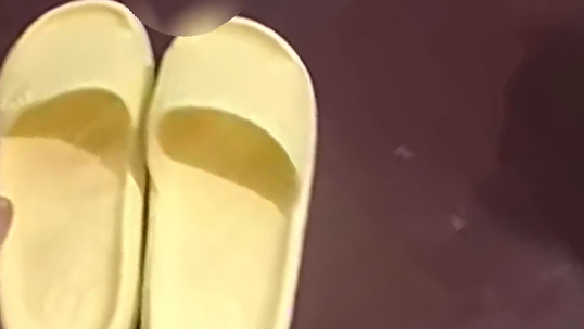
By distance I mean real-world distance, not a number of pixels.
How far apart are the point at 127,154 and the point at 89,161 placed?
0.029m

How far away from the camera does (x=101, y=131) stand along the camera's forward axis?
448mm

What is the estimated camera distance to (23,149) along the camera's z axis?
43.5cm

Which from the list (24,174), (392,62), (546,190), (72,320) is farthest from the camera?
(546,190)

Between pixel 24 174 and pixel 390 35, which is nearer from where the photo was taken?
pixel 24 174

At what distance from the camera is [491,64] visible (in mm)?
545

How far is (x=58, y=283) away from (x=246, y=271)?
0.110 m

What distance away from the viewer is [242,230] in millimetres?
415

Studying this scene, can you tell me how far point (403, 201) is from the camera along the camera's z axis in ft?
1.853

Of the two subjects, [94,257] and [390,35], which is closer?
[94,257]

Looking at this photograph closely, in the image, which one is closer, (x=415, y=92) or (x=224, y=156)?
(x=224, y=156)

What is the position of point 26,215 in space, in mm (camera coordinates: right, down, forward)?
(-165, 32, 419)

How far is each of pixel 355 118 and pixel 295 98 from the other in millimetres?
101

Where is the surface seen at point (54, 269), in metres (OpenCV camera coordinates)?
(-0.140, 0.062, 0.400)

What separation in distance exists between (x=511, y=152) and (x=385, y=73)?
0.425ft

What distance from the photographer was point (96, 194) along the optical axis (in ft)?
1.394

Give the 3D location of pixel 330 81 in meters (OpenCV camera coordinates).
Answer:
(0.028, -0.061, 0.521)

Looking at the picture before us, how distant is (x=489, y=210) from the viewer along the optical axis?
0.576 m

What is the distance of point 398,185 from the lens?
1.840 feet

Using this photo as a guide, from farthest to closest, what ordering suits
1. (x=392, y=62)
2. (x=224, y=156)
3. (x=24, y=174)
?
1. (x=392, y=62)
2. (x=224, y=156)
3. (x=24, y=174)

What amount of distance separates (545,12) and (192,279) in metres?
0.343

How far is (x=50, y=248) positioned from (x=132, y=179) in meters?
0.064

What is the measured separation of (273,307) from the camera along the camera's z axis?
389 mm
